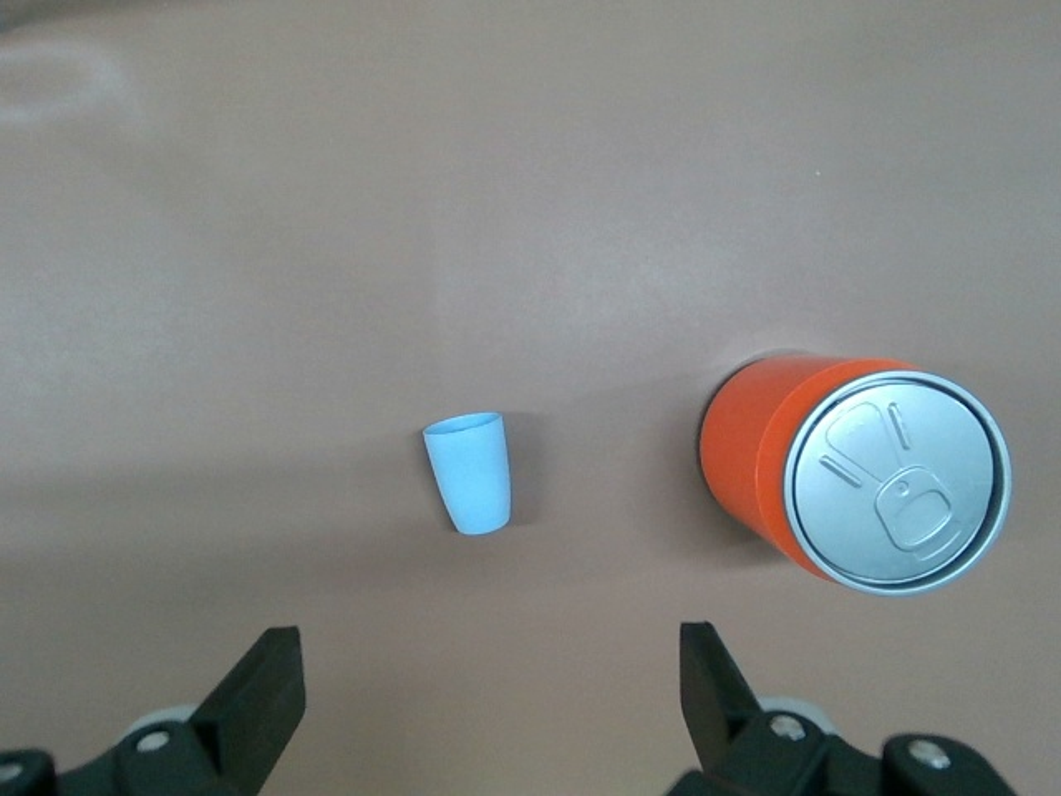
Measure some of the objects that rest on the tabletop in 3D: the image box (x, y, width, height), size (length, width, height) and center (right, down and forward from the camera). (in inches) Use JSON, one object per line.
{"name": "orange can", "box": [700, 355, 311, 239], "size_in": [6.9, 6.2, 8.2], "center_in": [10.0, 1.9, 21.7]}
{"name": "blue plastic cup", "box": [423, 413, 88, 123], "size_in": [4.5, 3.0, 2.3], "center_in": [-2.2, 2.9, 24.9]}

